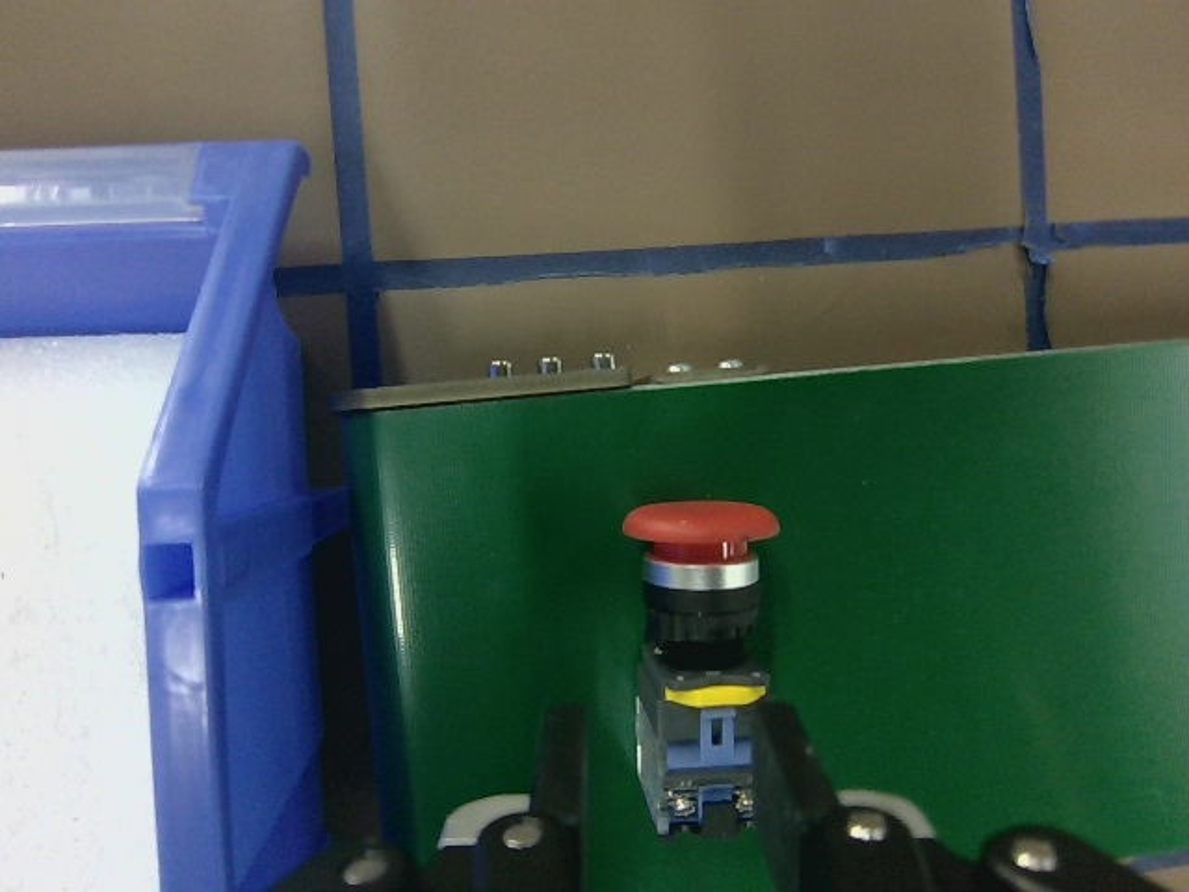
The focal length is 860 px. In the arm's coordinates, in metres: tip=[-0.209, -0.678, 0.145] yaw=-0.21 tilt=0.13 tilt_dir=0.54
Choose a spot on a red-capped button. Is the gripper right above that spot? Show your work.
Red-capped button: at (688, 530)
Where the gripper would land: (622, 661)
Offset right in the picture ≈ 0.015 m
Offset up in the picture ≈ 0.036 m
Picture right, in the arm's axes = (cos(yaw), sin(yaw)) = (cos(-0.21), sin(-0.21)) = (0.978, -0.208)
Picture up, in the arm's axes = (-sin(yaw), cos(yaw)) = (0.208, 0.978)
Move = offset right × picture right + offset up × picture up = 0.015 × (0.978, -0.208) + 0.036 × (0.208, 0.978) = (0.022, 0.032) m
Goal = tip + move = (-0.209, -0.678) + (0.022, 0.032) = (-0.187, -0.646) m
Length of the move = √(0.022² + 0.032²) = 0.039 m
Lined up (within 0.02 m)? 0.039 ≥ 0.02, so no
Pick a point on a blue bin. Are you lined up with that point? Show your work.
Blue bin: at (134, 259)
Where the gripper would land: (622, 661)
Offset right in the picture ≈ -0.128 m
Offset up in the picture ≈ 0.109 m
Picture right, in the arm's axes = (cos(yaw), sin(yaw)) = (cos(-0.21), sin(-0.21)) = (0.978, -0.208)
Picture up, in the arm's axes = (-sin(yaw), cos(yaw)) = (0.208, 0.978)
Move = offset right × picture right + offset up × picture up = -0.128 × (0.978, -0.208) + 0.109 × (0.208, 0.978) = (-0.103, 0.133) m
Goal = tip + move = (-0.209, -0.678) + (-0.103, 0.133) = (-0.312, -0.545) m
Length of the move = √((-0.103)² + 0.133²) = 0.168 m
Lined up (within 0.02 m)? 0.168 ≥ 0.02, so no
